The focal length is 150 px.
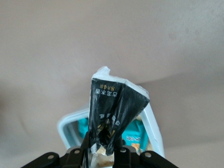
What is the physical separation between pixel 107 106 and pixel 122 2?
0.839 ft

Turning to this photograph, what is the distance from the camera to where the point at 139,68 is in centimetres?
31.0

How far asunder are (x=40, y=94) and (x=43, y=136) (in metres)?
0.132

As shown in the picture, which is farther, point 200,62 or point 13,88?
point 13,88

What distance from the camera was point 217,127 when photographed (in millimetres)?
294

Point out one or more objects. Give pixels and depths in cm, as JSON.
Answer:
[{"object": "black wrapper", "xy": [113, 116], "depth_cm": 11.6}]

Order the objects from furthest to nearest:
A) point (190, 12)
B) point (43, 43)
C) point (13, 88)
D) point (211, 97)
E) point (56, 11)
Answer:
1. point (13, 88)
2. point (43, 43)
3. point (56, 11)
4. point (211, 97)
5. point (190, 12)

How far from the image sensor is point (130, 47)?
12.05 inches

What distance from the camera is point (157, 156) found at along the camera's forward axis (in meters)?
0.105

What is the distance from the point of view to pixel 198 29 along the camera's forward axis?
10.51 inches

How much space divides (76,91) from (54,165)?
0.873ft

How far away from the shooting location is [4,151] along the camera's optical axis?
49.0 centimetres

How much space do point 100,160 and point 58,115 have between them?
0.195 metres

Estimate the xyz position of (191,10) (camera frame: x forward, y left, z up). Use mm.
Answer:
(264, -145, 135)

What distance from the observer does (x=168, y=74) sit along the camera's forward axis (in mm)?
297

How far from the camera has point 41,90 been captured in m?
0.391

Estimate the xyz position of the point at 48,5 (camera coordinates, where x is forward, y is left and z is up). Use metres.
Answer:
(0.335, 0.146, 0.181)

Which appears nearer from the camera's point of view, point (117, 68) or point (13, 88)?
point (117, 68)
